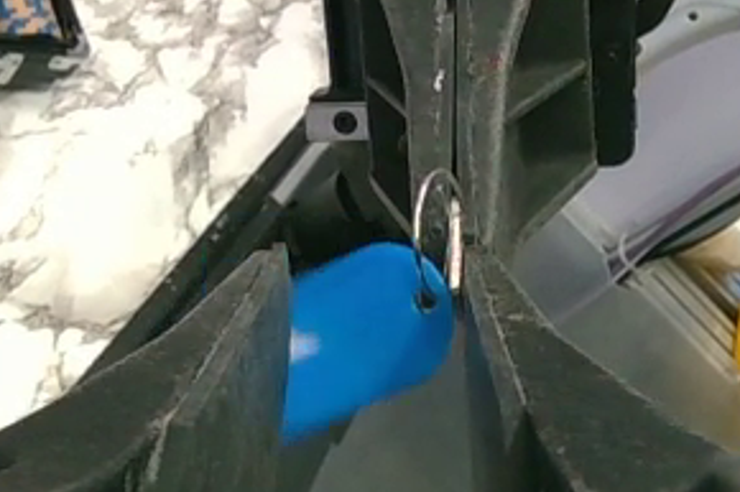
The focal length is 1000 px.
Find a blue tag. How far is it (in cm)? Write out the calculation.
Pixel: (363, 332)
Opposite edges: (320, 269), (382, 398)
Size in the image = √((382 − 320)² + (398 − 269)²) = 143 px
Actual size ≈ 2.2 cm
Distance from the camera = focal length × actual size ÷ size in the image = 1000 × 2.2 ÷ 143 = 15.4 cm
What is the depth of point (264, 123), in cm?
71.0
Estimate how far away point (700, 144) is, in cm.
86.9
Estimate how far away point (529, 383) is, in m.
0.10
